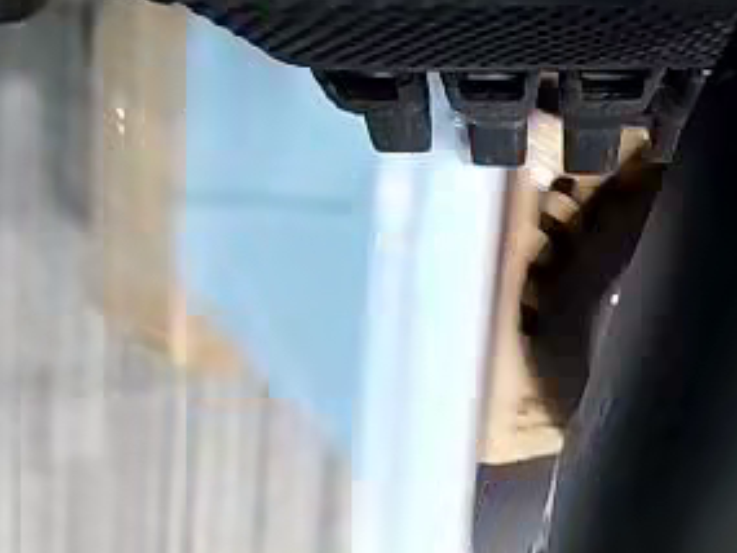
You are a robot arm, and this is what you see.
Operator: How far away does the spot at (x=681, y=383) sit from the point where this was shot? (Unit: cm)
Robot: 6.2 centimeters
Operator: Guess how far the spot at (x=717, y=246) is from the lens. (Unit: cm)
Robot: 5.7 centimeters
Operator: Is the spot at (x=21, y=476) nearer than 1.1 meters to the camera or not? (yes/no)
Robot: Yes
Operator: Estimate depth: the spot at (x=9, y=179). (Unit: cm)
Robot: 65.7 centimeters
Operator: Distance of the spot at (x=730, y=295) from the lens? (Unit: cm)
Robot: 5.6 centimeters
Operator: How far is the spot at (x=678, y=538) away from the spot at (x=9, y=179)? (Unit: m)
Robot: 0.662 meters
